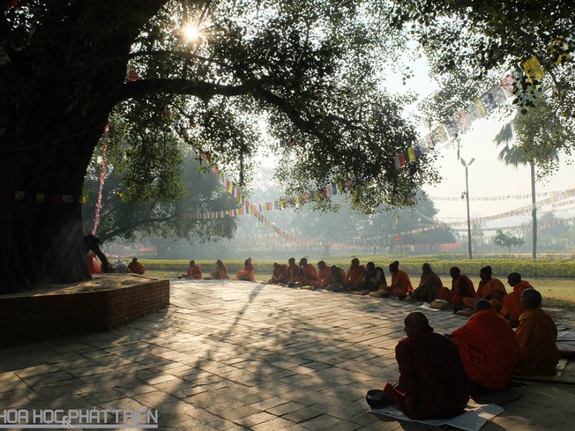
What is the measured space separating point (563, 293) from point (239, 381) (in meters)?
14.6

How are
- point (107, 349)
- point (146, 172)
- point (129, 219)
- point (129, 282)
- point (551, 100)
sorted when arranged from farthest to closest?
point (129, 219) > point (551, 100) > point (146, 172) > point (129, 282) > point (107, 349)

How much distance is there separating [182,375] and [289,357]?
1.53 m

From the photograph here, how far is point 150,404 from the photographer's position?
4.65 meters

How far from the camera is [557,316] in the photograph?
32.5 ft

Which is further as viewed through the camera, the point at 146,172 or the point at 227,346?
the point at 146,172

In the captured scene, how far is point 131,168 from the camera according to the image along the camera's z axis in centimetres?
1376

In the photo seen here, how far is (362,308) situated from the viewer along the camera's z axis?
10727 millimetres

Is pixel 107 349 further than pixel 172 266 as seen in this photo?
No

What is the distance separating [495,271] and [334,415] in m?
26.0

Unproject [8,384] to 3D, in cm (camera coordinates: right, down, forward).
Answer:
(-306, 186, 525)

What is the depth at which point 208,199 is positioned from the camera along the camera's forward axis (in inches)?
1574

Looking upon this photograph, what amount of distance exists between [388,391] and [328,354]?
2.19 meters

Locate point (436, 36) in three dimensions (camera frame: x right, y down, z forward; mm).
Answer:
(3222, -3859, 10236)

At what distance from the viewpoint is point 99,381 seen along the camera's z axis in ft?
17.7

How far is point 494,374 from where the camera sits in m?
4.87

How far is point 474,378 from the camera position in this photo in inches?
196

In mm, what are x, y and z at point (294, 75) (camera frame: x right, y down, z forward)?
(160, -2984, 10132)

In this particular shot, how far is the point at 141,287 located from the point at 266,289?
5.72m

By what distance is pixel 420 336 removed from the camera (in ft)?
14.5

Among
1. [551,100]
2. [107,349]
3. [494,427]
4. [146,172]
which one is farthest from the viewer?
[551,100]

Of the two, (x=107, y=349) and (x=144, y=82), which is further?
(x=144, y=82)

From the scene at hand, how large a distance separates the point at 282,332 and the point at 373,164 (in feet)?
18.6
